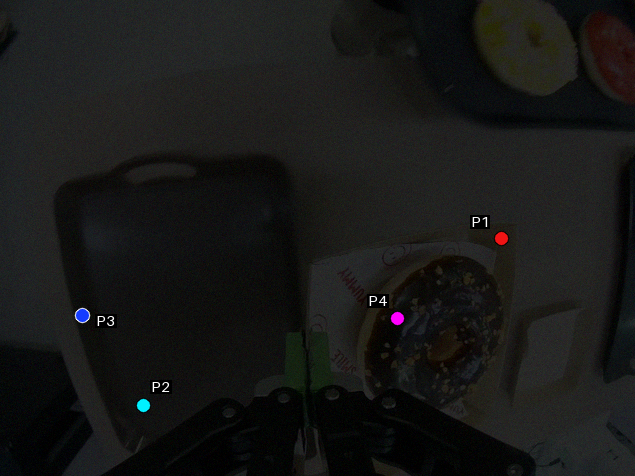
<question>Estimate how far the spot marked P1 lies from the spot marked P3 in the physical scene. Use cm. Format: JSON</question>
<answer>{"value_cm": 44.7}</answer>
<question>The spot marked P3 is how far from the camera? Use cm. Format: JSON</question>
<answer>{"value_cm": 37.3}</answer>
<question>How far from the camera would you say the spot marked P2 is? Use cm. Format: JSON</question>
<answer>{"value_cm": 41.6}</answer>
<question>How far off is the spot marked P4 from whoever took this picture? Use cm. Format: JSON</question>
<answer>{"value_cm": 15.1}</answer>
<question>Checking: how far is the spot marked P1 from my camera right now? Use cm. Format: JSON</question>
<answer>{"value_cm": 17.7}</answer>
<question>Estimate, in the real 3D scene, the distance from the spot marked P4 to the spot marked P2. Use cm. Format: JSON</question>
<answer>{"value_cm": 42.3}</answer>
